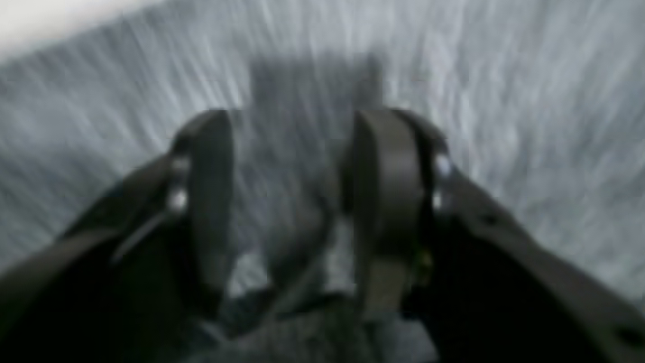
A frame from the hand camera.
Find the depth of the spot at column 610, row 261.

12.5 centimeters

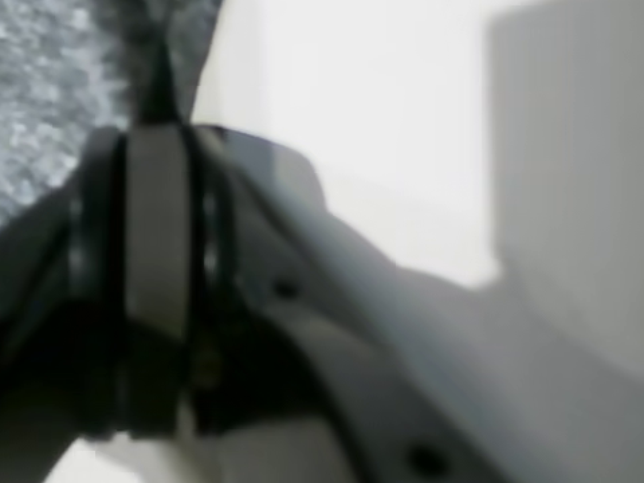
Find the depth of the spot at column 338, row 472.

6.7 centimeters

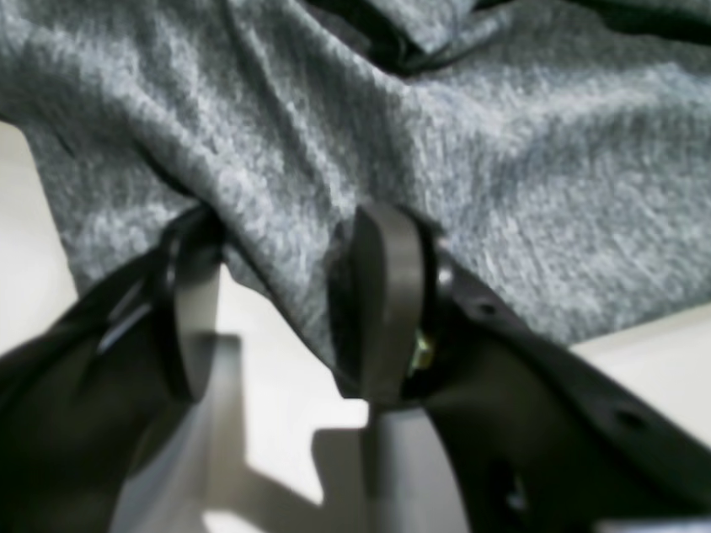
Find the depth of the spot at column 568, row 178.

14.2 centimeters

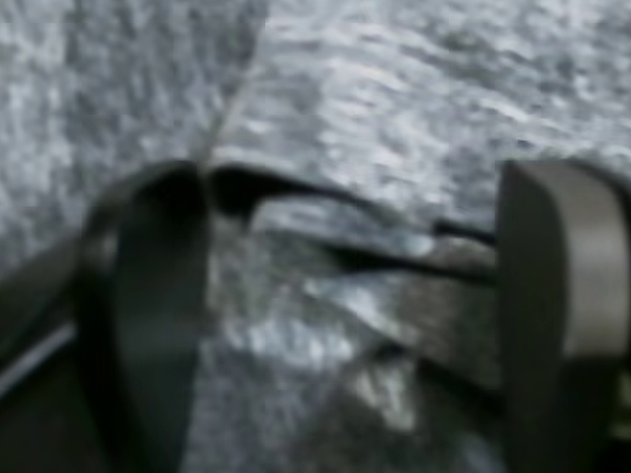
Find the depth of the spot at column 410, row 404.

13.2 centimeters

